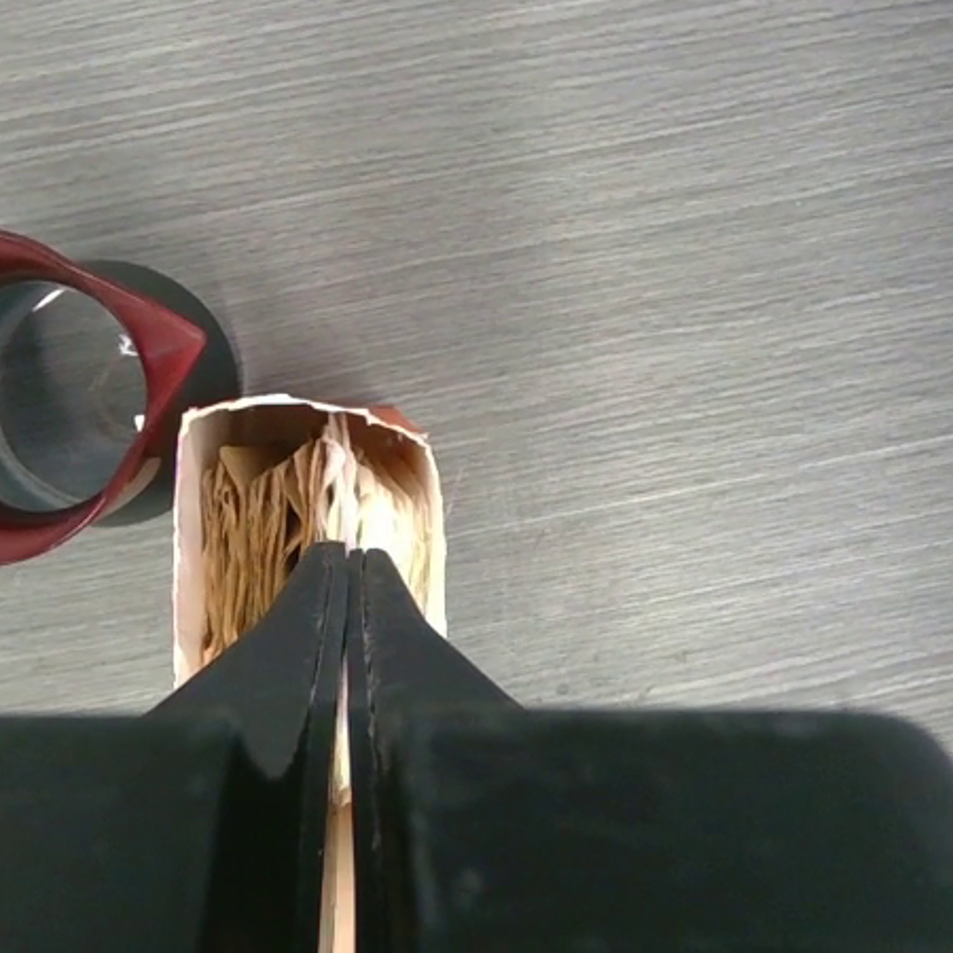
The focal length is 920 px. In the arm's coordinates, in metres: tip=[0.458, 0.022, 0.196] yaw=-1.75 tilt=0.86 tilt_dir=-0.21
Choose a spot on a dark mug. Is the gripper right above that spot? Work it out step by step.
Dark mug: at (7, 369)
Spot straight below the gripper: (333, 499)
Error right in the image ≈ -0.114 m
Error up in the image ≈ 0.046 m
Image right, in the arm's axes = (cos(yaw), sin(yaw)) = (cos(-1.75), sin(-1.75)) = (-0.178, -0.984)
Image up, in the arm's axes = (-sin(yaw), cos(yaw)) = (0.984, -0.178)
Move = error right × image right + error up × image up = -0.114 × (-0.178, -0.984) + 0.046 × (0.984, -0.178) = (0.066, 0.104) m
New position = tip + move = (0.458, 0.022) + (0.066, 0.104) = (0.524, 0.126) m
Length of the move = √(0.066² + 0.104²) = 0.123 m
Lined up (within 0.02 m)? 0.123 ≥ 0.02, so no
